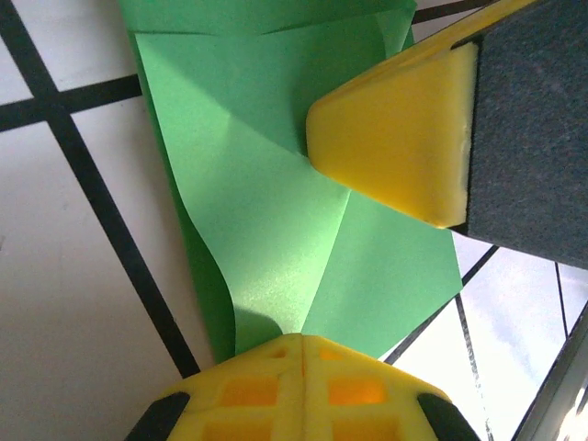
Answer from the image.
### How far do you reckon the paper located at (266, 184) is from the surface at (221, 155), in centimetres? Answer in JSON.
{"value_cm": 1.3}

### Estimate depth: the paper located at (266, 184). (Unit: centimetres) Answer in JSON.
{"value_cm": 8.8}

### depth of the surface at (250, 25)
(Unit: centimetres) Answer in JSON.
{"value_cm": 8.4}

